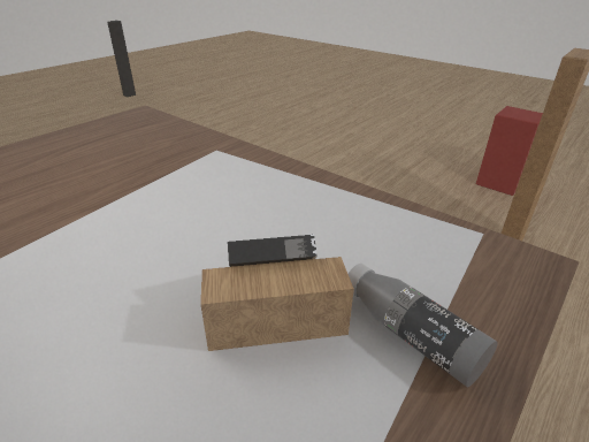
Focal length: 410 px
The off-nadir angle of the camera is 56 degrees.
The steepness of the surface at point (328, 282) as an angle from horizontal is 0 degrees.
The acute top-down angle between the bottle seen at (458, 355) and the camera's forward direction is 41 degrees.
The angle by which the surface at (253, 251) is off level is 36 degrees.
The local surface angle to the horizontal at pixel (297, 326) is 90 degrees.
